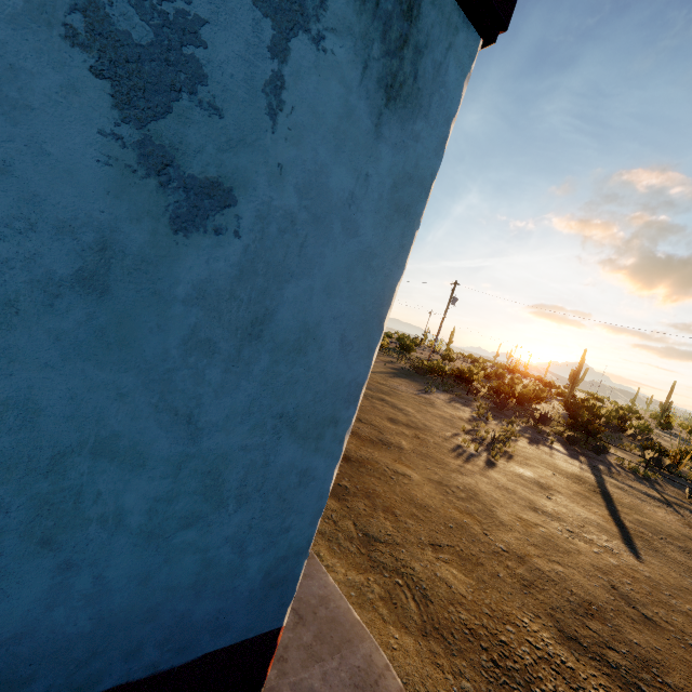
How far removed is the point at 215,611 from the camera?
203 centimetres

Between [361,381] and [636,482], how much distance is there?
18.8m

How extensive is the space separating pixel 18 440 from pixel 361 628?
11.9ft

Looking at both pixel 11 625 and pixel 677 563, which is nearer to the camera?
pixel 11 625

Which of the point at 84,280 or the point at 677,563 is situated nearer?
the point at 84,280

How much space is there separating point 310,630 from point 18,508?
302cm

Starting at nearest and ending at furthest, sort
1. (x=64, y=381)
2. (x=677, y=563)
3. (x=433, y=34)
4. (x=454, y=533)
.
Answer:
(x=64, y=381) → (x=433, y=34) → (x=454, y=533) → (x=677, y=563)

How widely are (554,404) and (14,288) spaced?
157 feet

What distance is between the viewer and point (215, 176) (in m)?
1.45

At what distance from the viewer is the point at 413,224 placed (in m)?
2.15

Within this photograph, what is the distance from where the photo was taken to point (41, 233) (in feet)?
3.90

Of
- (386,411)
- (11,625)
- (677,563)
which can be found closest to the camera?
(11,625)

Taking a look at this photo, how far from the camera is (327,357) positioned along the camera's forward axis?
2.03m

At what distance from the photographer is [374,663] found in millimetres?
3205

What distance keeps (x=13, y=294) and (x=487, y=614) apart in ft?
18.0

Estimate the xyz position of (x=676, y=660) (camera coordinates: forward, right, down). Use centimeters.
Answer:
(461, 440, 418)

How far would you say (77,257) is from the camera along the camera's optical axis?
4.13 feet

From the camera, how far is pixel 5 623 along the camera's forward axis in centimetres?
143

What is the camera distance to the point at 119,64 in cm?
119

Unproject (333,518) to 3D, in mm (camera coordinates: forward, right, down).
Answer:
(5328, -191, 2656)

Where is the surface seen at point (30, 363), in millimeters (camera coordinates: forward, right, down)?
(1261, -1148, 65)

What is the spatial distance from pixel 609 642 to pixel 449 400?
16.4 meters

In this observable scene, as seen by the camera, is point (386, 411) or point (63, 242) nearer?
point (63, 242)
